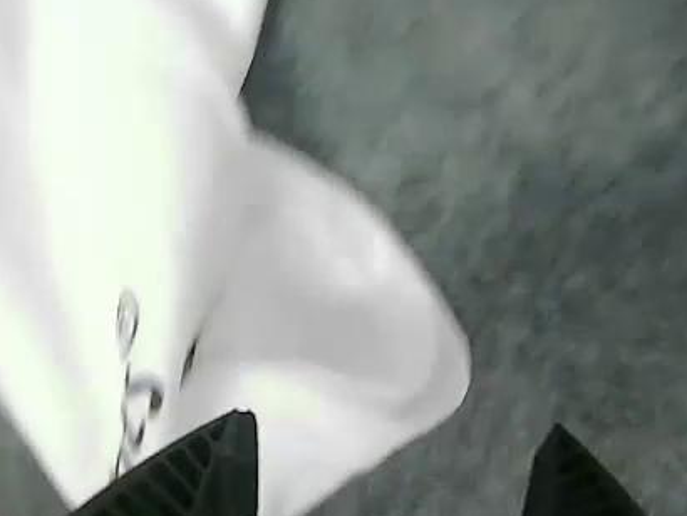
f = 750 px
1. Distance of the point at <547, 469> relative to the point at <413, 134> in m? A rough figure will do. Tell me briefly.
approx 0.13 meters
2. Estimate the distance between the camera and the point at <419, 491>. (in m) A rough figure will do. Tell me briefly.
0.24 meters.
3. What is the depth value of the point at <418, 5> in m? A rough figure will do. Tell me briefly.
0.21 meters from the camera.
